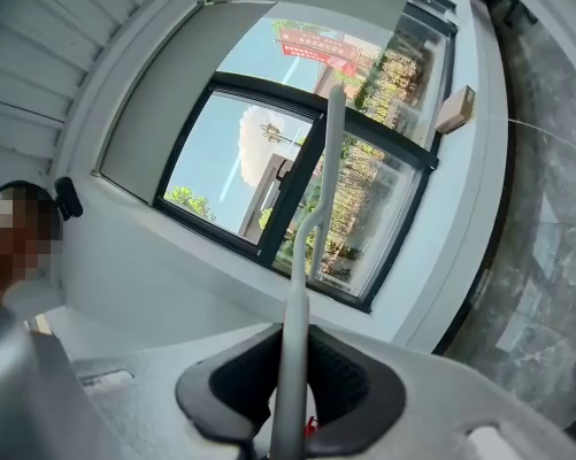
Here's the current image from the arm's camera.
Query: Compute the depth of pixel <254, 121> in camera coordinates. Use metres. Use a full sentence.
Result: The depth of pixel <254, 121> is 0.893 m.
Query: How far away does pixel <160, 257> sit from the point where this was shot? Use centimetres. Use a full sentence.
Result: From where the picture was taken, pixel <160, 257> is about 62.3 cm away.
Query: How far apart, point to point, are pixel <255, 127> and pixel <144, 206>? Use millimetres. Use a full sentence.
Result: The distance of pixel <255, 127> from pixel <144, 206> is about 770 mm.
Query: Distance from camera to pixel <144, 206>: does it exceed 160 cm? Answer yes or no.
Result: no
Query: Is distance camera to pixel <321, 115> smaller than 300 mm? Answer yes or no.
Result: no
